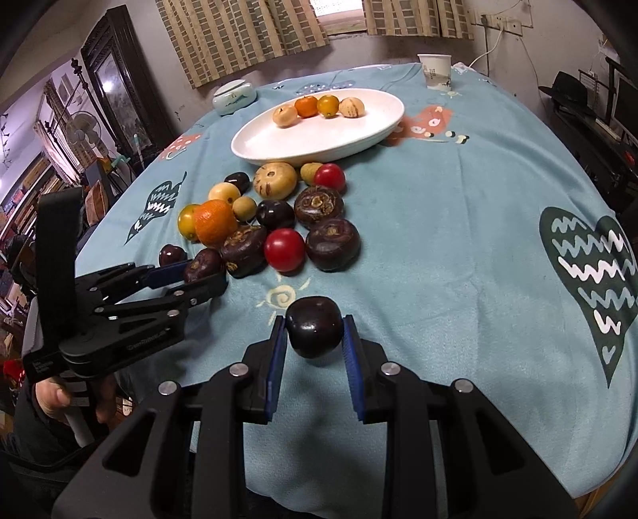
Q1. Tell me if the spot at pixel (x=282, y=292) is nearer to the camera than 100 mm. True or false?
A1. false

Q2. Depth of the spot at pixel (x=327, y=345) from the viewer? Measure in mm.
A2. 111 mm

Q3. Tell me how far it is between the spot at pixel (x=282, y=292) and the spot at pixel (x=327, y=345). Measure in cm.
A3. 7.6 cm

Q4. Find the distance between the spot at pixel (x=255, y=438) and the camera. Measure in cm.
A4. 11.1 cm

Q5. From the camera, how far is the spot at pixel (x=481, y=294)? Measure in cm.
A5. 13.1 cm

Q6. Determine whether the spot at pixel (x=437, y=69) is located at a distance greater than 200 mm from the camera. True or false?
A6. true

